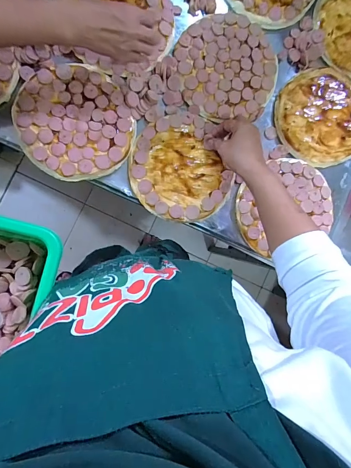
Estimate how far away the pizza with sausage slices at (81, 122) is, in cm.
52.2
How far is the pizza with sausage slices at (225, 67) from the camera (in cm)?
57.8
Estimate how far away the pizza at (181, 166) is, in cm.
55.7
